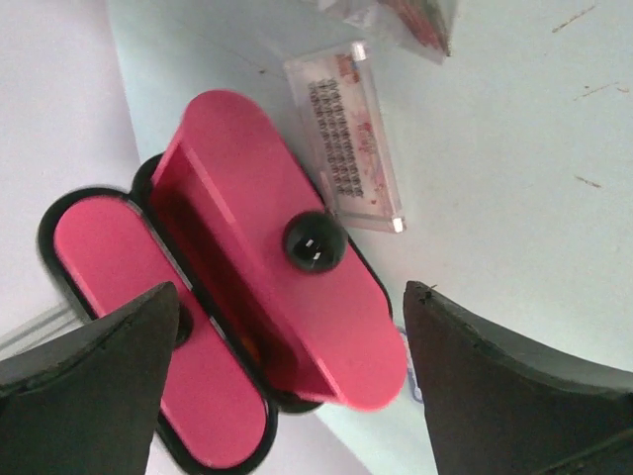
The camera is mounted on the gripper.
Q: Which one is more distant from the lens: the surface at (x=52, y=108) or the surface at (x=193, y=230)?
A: The surface at (x=52, y=108).
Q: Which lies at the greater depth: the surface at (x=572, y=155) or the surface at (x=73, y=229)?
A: The surface at (x=73, y=229).
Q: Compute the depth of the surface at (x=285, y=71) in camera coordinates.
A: 0.291 meters.
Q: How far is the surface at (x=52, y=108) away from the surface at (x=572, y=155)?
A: 0.505 meters.
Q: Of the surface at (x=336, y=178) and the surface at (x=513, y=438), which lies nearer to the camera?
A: The surface at (x=513, y=438).
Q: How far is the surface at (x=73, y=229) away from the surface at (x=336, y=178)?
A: 0.173 meters.
